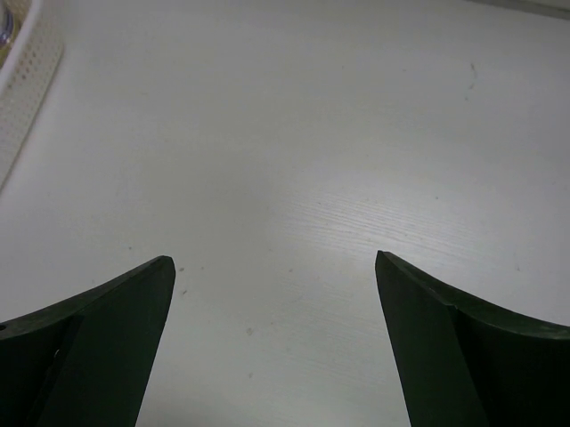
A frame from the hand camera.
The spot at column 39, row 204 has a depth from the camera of 43.6cm.
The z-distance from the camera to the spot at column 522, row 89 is 47.7cm.
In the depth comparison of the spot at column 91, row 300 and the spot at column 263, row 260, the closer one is the spot at column 91, row 300.
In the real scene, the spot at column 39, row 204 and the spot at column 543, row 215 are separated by 62.6cm, point to point.
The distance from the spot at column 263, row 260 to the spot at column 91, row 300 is 32.4cm.
